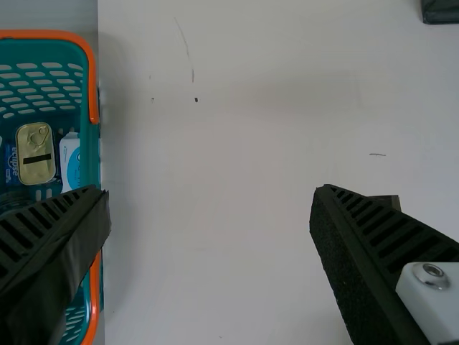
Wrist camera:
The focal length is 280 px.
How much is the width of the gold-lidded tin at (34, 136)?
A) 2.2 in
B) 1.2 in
A
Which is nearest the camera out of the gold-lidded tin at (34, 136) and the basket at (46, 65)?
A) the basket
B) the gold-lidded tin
A
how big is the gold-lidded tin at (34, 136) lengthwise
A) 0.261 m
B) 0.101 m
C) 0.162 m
B
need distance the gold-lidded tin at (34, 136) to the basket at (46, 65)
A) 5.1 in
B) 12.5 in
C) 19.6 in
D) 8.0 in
A
